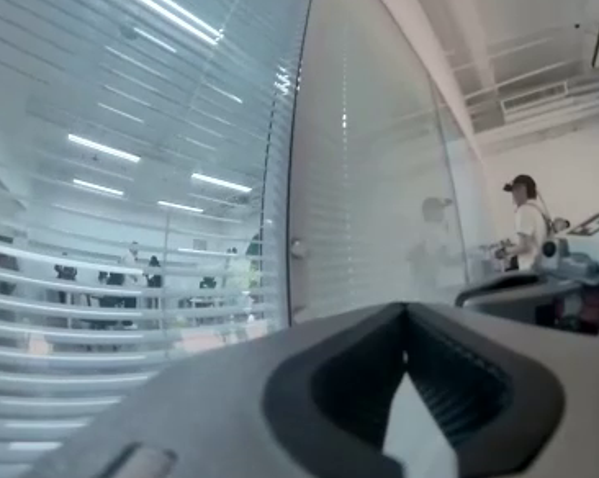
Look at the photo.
Q1. depth check: the surface at (557, 12) vs the surface at (334, 149), which is farther
A1. the surface at (557, 12)

Q2. Give the depth of the surface at (560, 207) relative to the camera.
A2. 179.0 centimetres

Q3. For this image, determine the depth of the surface at (342, 59).
A3. 53.4 centimetres

Q4. please estimate depth for the surface at (498, 94)
A4. 201.7 centimetres

Q5. Need the farther of the surface at (395, 56) and the surface at (357, 123) from the camera.
A5. the surface at (395, 56)

Q6. The surface at (334, 149) from the surface at (357, 123), distance?
A6. 13.5 centimetres

